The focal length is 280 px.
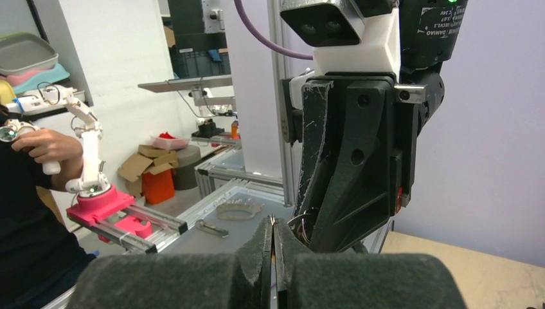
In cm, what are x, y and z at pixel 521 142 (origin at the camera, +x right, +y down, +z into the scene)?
(48.4, -3.1, 54.7)

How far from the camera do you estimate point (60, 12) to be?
1.965m

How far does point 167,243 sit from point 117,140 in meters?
2.024

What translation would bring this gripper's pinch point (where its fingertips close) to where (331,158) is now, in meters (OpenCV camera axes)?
(0.037, -0.026, 0.037)

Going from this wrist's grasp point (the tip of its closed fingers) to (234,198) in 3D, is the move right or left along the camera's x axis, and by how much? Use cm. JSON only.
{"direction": "left", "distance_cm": 14.4}

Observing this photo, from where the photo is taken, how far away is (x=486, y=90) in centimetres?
54.5

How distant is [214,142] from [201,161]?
1.168 meters

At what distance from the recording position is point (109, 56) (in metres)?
2.263

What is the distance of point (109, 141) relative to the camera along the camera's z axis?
7.753ft

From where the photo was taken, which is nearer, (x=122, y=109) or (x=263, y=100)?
(x=263, y=100)

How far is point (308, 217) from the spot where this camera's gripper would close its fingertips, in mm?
38

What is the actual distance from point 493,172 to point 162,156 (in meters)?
2.377

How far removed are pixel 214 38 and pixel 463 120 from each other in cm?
94.5

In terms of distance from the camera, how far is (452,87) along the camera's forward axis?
0.573 metres

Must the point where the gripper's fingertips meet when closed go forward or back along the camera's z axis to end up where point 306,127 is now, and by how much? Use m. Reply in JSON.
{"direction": "forward", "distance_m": 0.041}

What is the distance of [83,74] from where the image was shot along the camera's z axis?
2.127m

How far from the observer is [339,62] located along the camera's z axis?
0.184 meters

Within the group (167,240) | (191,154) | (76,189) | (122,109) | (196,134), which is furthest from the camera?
(191,154)

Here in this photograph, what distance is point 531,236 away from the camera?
59.4 centimetres

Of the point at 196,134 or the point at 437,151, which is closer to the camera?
the point at 437,151

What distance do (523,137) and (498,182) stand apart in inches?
4.18

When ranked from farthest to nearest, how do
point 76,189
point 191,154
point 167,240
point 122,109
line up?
point 191,154 > point 122,109 > point 76,189 > point 167,240

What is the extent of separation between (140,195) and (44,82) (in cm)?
110.5

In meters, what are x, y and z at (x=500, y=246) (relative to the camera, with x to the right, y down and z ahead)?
(0.509, 0.200, 0.630)

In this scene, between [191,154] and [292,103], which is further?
[191,154]

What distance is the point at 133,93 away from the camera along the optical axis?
2481mm

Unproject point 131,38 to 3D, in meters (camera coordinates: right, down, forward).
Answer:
(-1.262, -1.034, 2.386)
